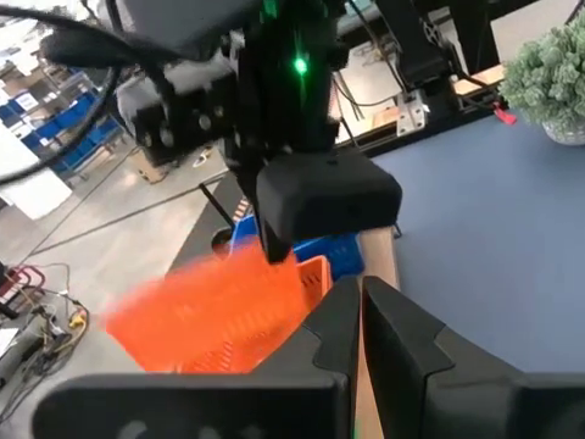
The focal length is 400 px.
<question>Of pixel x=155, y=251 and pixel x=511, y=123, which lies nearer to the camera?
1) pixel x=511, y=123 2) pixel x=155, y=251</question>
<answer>1</answer>
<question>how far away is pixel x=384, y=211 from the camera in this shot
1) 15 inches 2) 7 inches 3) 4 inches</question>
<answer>2</answer>
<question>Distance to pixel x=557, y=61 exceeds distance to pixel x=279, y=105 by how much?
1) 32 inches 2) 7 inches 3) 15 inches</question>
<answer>2</answer>
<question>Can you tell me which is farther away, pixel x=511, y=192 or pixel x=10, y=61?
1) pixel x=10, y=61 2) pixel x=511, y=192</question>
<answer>1</answer>
